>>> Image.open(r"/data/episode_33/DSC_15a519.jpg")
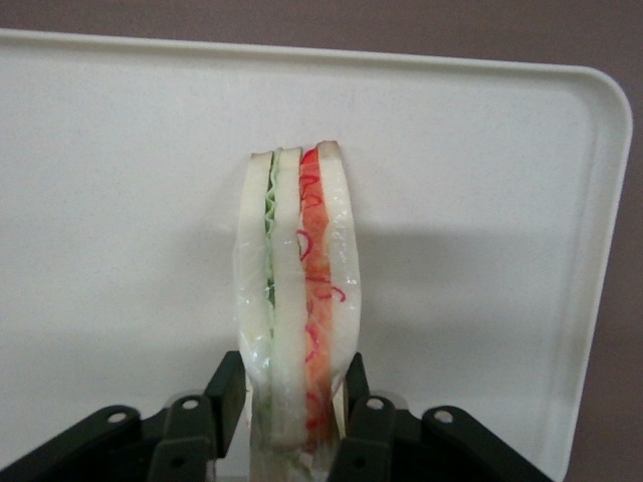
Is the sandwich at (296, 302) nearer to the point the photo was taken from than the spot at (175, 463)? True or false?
False.
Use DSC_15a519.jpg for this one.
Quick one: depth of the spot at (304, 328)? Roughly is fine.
The camera is separated from the spot at (304, 328) by 140 millimeters.
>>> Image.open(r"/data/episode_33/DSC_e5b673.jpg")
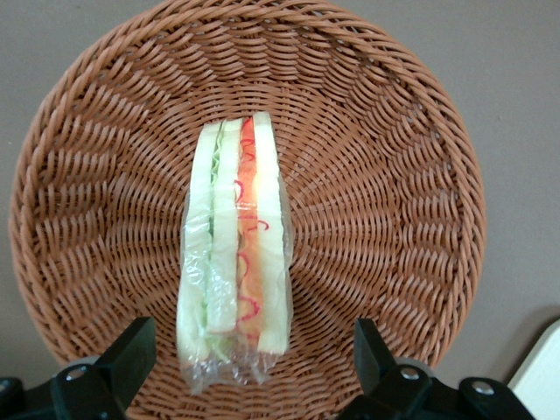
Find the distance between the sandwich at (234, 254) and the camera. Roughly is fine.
From where the picture was taken, the sandwich at (234, 254) is about 159 millimeters away.
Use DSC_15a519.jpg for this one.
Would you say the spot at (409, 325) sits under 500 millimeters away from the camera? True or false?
True.
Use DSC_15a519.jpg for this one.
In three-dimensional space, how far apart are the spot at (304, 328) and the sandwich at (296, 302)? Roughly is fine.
The estimated distance from the sandwich at (296, 302) to the spot at (304, 328) is 10 millimeters.
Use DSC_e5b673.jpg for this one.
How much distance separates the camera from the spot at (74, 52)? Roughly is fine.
The depth at the spot at (74, 52) is 241 millimeters.
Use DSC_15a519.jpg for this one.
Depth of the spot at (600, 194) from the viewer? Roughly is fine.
The spot at (600, 194) has a depth from the camera of 218 millimeters.
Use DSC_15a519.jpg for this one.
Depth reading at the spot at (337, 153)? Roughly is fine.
The spot at (337, 153) is at a depth of 179 millimeters.
